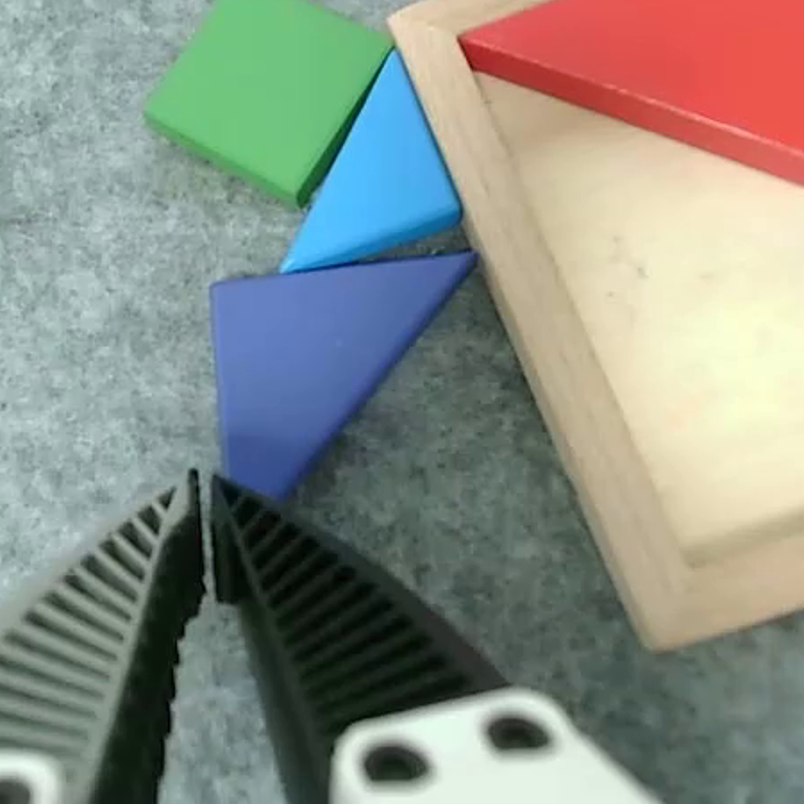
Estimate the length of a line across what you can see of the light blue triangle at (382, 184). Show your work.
Physical size ≈ 2.5 cm
Endpoints: (336, 160), (458, 224)
Size in the image = √((458 − 336)² + (224 − 160)²) = 138 px
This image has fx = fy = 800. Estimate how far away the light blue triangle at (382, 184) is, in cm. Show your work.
Depth = focal length × physical size ÷ size in the image = 800 × 2.5 ÷ 138 = 14.5 cm
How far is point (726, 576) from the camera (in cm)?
12.2
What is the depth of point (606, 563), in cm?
13.3
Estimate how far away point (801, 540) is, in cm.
12.6
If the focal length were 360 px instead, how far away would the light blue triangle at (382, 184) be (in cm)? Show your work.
Depth = focal length × physical size ÷ size in the image = 360 × 2.5 ÷ 138 = 6.5 cm
